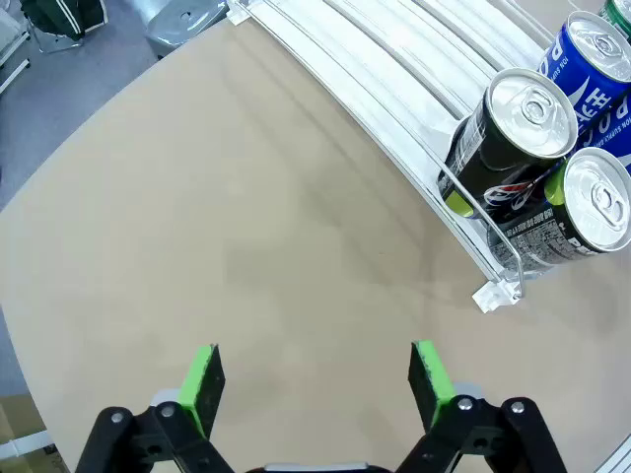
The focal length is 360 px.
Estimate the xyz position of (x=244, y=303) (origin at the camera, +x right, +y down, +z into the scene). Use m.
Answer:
(-0.057, 0.050, 0.266)

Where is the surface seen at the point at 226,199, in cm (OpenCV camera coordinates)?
(-7.5, -3.2, 28.3)

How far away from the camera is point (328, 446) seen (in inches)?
9.40

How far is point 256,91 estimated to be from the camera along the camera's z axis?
11.79 inches

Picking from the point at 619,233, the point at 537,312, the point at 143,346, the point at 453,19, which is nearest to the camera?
the point at 619,233

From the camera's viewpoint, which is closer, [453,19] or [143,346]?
[143,346]

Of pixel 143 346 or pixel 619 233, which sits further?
pixel 143 346

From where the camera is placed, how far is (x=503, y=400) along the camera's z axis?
22.9 centimetres

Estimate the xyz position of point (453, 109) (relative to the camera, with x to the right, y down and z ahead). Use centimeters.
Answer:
(11.4, -10.8, 27.1)

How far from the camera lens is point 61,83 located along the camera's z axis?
149.4 centimetres

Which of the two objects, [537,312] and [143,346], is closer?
[537,312]

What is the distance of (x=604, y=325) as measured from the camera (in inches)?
8.94

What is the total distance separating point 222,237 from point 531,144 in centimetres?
22.8

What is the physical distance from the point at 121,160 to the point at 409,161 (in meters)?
0.27

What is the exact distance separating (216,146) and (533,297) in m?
0.29

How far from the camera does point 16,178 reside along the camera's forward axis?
1.40 meters

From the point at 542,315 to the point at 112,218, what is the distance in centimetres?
38.3

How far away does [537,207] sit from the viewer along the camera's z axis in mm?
160

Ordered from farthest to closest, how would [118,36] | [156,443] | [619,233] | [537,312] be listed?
[118,36] > [537,312] > [619,233] > [156,443]

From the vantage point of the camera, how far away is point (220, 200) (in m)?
0.28

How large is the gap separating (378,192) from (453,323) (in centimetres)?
11.5

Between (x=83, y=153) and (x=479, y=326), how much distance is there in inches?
16.21

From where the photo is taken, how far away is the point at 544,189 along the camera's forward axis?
0.15 metres
